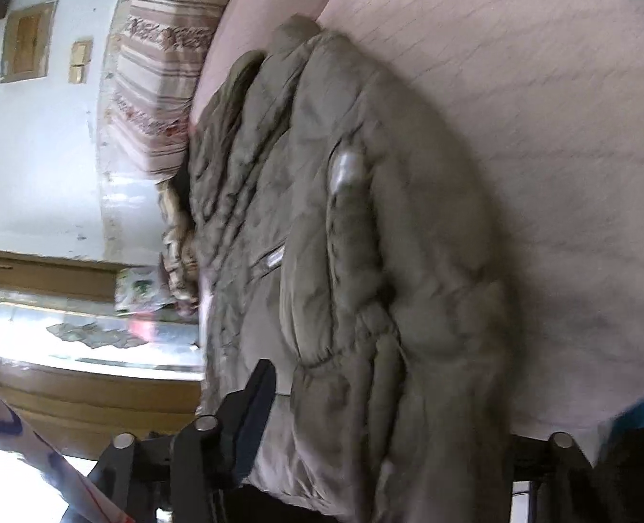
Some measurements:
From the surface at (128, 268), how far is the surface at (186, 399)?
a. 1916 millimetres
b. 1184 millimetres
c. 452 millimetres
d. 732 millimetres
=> d.
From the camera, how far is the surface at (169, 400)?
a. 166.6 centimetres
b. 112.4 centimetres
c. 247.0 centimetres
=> b.
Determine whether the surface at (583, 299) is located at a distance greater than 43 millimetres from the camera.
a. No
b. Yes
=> b.
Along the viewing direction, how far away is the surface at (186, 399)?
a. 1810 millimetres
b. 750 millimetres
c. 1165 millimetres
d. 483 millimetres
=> c.
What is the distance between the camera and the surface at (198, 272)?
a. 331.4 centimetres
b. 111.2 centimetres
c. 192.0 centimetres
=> b.
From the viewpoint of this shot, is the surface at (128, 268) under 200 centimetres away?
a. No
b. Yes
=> b.
